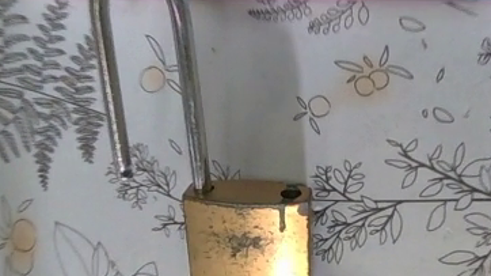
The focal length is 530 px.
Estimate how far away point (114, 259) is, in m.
0.155
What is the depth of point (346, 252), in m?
0.131
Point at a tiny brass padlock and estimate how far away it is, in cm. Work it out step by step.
Position in the image: (247, 227)
Edge pixels: (187, 239), (309, 239)
Size in the image = 309 - 187 = 122 px
Actual size ≈ 2.9 cm
Distance = focal length · actual size / size in the image = 530 · 2.9 / 122 = 12.6 cm
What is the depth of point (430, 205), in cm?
12.5
